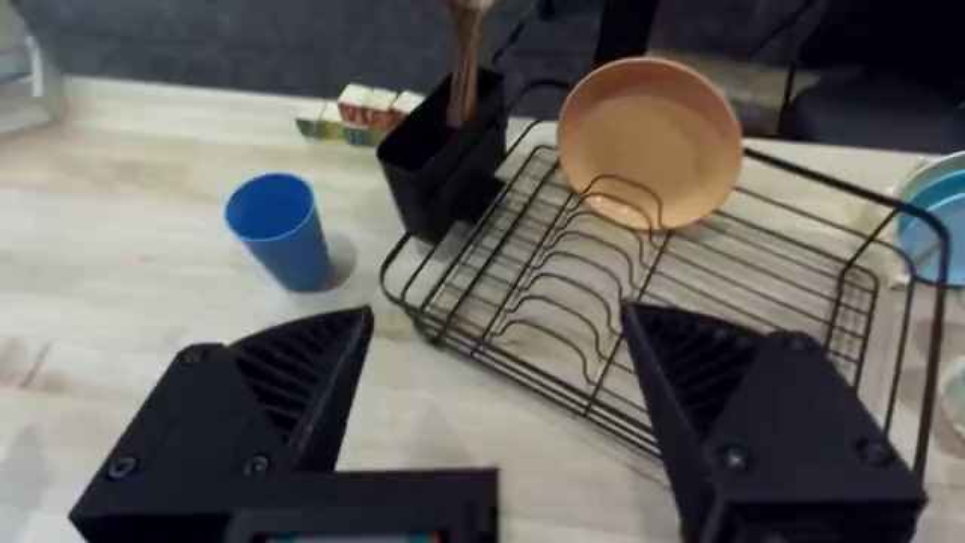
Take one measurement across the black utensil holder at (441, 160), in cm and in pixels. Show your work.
Real size ≈ 14.6 cm
Endpoints: (399, 210), (504, 106)
Size in pixels = √((504 − 399)² + (210 − 106)²) = 148 px
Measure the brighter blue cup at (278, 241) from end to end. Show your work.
Real size ≈ 11.3 cm
Endpoints: (261, 175), (291, 291)
Size in pixels = √((291 − 261)² + (291 − 175)²) = 120 px
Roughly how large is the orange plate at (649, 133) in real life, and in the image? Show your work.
Real size ≈ 17.2 cm
Endpoints: (558, 143), (741, 143)
Size in pixels = 741 − 558 = 183 px
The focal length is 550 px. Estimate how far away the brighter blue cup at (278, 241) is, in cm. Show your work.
Distance = focal length × real size ÷ size in pixels = 550 × 11.3 ÷ 120 = 51.8 cm
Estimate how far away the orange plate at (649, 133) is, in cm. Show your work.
Distance = focal length × real size ÷ size in pixels = 550 × 17.2 ÷ 183 = 51.7 cm
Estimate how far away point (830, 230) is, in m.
0.589
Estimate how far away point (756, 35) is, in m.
2.064
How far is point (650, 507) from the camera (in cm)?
43.6
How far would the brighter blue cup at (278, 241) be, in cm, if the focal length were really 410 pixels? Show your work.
Distance = focal length × real size ÷ size in pixels = 410 × 11.3 ÷ 120 = 38.6 cm
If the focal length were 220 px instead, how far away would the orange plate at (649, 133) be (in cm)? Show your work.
Distance = focal length × real size ÷ size in pixels = 220 × 17.2 ÷ 183 = 20.7 cm
